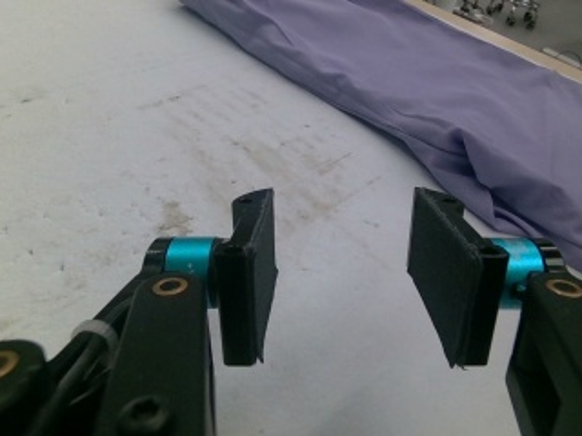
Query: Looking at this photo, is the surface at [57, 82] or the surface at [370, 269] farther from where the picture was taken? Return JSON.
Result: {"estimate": "surface at [57, 82]"}
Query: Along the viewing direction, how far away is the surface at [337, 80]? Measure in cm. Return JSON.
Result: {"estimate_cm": 25.6}
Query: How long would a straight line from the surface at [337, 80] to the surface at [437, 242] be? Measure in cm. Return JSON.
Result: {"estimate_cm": 19.1}
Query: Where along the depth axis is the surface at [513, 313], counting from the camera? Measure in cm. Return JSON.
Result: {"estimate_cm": 16.2}
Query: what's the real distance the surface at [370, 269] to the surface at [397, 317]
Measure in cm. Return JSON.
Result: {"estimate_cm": 2.3}
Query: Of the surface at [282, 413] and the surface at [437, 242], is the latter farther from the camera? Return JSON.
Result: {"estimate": false}
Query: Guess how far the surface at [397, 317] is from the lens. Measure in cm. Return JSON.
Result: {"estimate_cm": 15.1}
